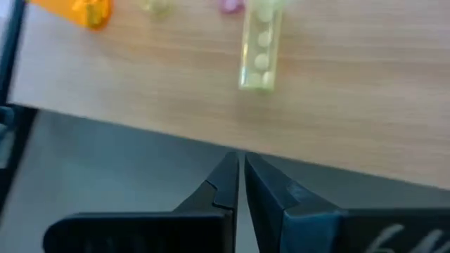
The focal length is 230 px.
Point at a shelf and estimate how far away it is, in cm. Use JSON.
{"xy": [365, 105], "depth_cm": 13.3}
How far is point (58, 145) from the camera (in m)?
0.279
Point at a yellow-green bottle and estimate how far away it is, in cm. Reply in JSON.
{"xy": [260, 52], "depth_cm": 15.4}
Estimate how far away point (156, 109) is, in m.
0.181
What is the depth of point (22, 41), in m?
0.243
